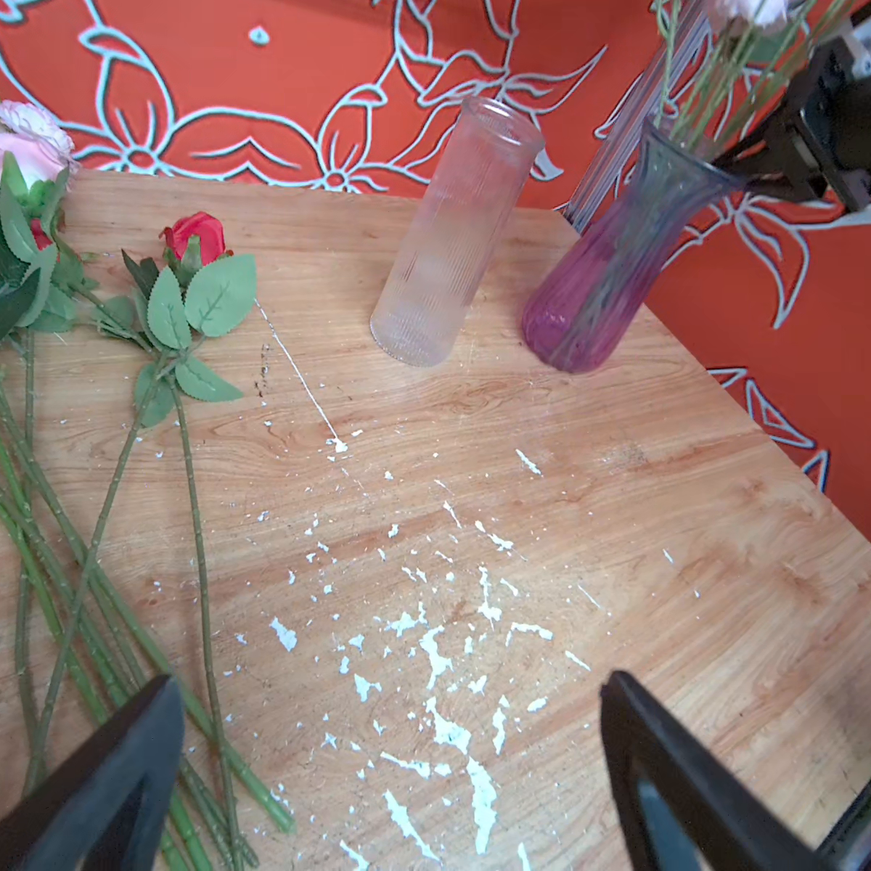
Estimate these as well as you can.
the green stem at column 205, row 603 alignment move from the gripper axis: Left by 9.9 centimeters and down by 11.9 centimeters.
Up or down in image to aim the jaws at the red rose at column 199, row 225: Up.
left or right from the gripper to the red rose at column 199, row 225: Left.
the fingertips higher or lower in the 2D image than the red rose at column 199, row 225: Lower.
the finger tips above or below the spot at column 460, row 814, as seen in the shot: Above.
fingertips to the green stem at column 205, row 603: 20.8 centimeters.
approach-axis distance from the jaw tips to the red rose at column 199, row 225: 38.6 centimeters.
